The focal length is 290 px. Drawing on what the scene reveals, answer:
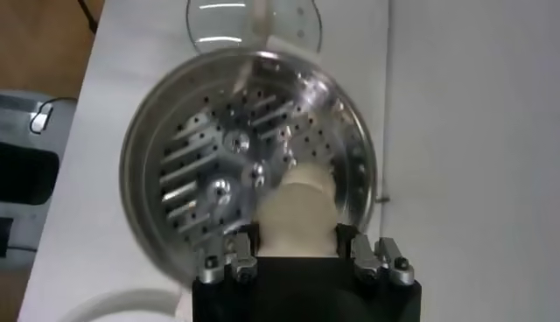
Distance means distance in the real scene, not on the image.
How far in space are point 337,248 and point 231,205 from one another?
0.200 m

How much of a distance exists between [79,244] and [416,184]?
585 millimetres

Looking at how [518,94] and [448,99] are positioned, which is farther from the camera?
[448,99]

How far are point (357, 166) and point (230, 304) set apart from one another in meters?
0.271

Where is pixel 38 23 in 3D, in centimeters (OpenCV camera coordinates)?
(-103.2, -58.5, 119.8)

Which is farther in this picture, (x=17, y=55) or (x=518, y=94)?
(x=17, y=55)

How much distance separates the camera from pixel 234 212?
0.383 m

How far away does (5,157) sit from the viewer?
809mm

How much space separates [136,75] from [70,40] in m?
0.999

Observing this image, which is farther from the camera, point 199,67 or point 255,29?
point 255,29

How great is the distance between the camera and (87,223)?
47.1 centimetres

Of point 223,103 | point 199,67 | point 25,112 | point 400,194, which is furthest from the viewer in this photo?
point 25,112

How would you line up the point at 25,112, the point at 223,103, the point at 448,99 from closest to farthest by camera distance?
the point at 223,103, the point at 448,99, the point at 25,112

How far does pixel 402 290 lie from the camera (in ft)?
0.468

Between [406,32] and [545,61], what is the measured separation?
1.023ft

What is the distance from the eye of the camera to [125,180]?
0.308 meters

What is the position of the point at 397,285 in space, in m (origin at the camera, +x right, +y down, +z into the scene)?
(0.059, 0.063, 0.146)

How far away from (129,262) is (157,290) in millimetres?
65

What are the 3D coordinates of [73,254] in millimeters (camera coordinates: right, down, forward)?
(-340, 149, 459)

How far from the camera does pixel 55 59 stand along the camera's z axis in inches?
46.72

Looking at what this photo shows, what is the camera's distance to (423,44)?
1.796 feet

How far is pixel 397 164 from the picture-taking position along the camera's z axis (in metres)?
0.577

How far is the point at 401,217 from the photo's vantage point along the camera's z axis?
1.792 ft
